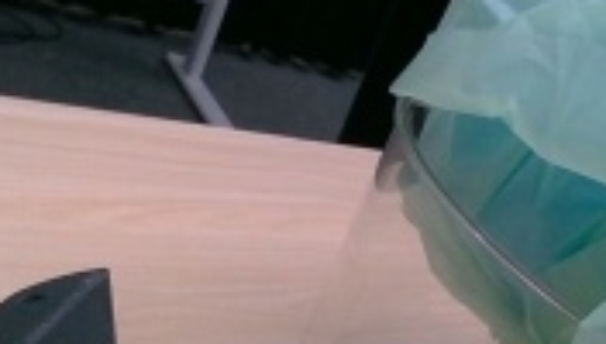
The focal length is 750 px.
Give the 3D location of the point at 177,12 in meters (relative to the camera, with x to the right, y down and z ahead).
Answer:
(-0.409, -0.523, 2.593)

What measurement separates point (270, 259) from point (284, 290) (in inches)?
1.05

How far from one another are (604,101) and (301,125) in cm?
228.6

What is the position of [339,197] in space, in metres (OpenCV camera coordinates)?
(0.026, 0.018, 0.511)

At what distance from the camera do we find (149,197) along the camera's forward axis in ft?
1.375

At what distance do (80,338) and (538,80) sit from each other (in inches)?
4.69

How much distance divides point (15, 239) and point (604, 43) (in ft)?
0.899

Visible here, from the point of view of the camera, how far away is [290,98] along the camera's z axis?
2612 mm

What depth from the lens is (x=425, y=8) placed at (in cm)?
157.8

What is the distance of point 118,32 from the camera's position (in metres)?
2.437

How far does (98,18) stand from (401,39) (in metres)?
1.206

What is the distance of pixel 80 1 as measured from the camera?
244.0 cm

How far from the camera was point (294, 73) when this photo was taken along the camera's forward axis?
282.4 centimetres

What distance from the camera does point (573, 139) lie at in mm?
154

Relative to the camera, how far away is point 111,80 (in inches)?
84.11

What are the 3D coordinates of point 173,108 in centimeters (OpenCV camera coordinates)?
(-35.3, -17.1, 214.7)

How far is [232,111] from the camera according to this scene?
2.317 metres

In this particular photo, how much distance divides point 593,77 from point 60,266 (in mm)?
258
